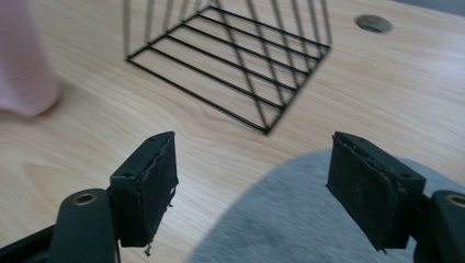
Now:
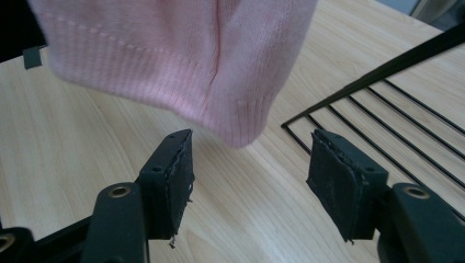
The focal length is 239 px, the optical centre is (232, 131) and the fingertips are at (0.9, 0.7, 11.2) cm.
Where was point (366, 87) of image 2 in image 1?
[198, 15]
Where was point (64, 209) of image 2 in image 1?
out of view
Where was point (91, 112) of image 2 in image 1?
out of view
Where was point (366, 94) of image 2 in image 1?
[201, 21]
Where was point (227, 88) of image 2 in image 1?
out of view
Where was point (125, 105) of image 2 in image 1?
out of view
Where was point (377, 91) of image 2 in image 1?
[211, 17]
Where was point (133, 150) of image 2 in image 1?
out of view
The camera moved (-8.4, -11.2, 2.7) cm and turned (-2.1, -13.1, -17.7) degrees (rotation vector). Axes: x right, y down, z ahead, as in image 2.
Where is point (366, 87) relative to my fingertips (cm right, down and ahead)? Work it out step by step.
Match in image 1: (198, 15)
Lens distortion: small
Without the rotation = (198, 15) rotated by (2.1, 13.1, 17.7) degrees = (291, 6)
Disparity in y = 6 − 87 = -81 px
Pixels from centre = 6 − 131 = -125 px
Depth = (focal length × move down − pixels from centre × move ahead) ÷ disparity = (239 × (-11.2) − (-125) × 2.7) ÷ (-81) = (-2676.8 − (-337.5)) ÷ (-81) = -2339.3 ÷ (-81) = 28.9 cm
Right of the camera ≈ 16.4 cm
Down from the camera ≈ -5.4 cm
From the fingertips = (right, down, depth) − fingertips = (16.4, -5.4, 28.9) − (0.9, 0.7, 11.2) = (15.5, -6.1, 17.7) cm
Between the fingers? no
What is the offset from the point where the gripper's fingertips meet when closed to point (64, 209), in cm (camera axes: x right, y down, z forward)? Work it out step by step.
Match in image 1: out of view, so can't triangulate
Depth ≈ 21.4 cm
Right of the camera ≈ -15.2 cm
Down from the camera ≈ 7.1 cm
From the fingertips = (right, down, depth) − fingertips = (-15.2, 7.1, 21.4) − (0.9, 0.7, 11.2) = (-16.1, 6.4, 10.2) cm
Between the fingers? no
